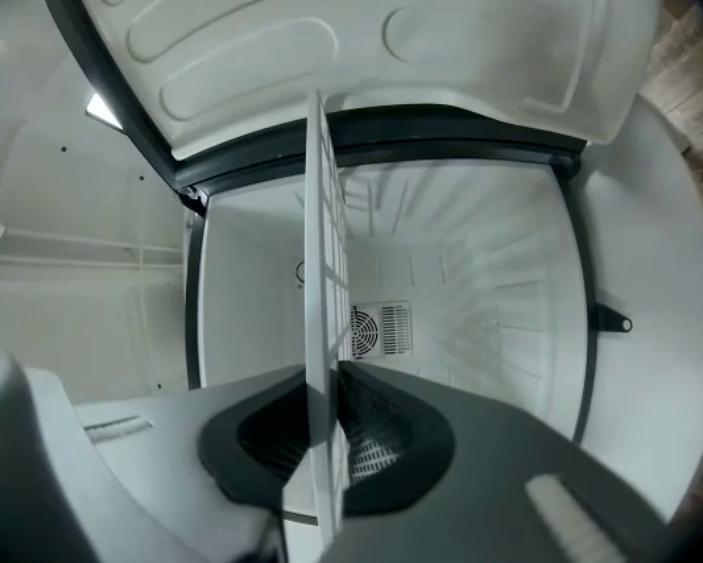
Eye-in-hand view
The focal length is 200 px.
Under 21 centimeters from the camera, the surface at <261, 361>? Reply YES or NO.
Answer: NO
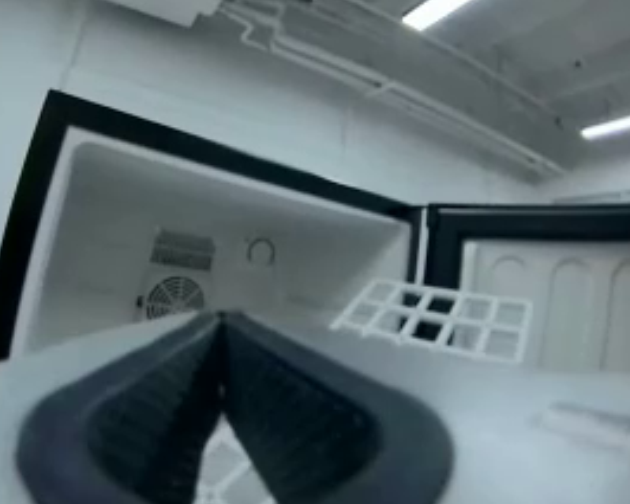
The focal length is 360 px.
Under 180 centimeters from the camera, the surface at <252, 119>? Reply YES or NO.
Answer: NO
